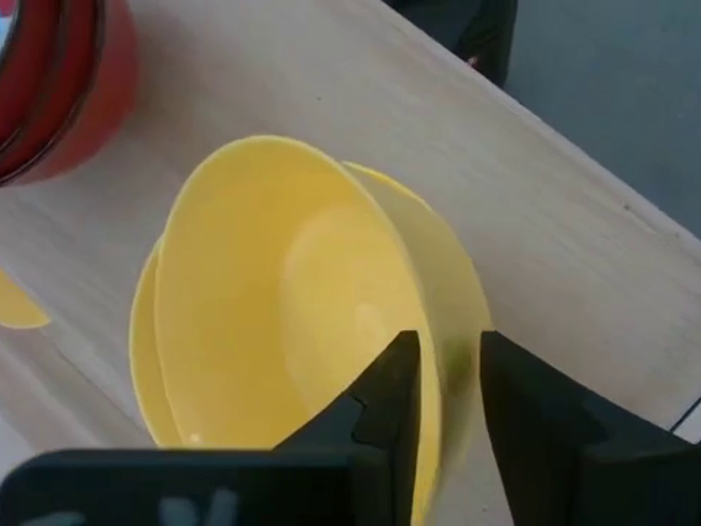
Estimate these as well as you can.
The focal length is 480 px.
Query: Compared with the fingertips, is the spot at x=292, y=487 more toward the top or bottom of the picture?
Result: bottom
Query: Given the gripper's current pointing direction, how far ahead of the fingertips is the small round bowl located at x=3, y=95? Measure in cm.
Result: 4 cm
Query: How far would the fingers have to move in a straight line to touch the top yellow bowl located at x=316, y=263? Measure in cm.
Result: 7 cm
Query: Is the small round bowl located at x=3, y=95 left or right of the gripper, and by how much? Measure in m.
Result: 0.12 m left
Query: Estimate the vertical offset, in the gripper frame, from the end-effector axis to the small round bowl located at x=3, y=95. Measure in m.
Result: 0.05 m up
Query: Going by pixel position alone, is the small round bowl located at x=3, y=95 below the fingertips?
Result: no
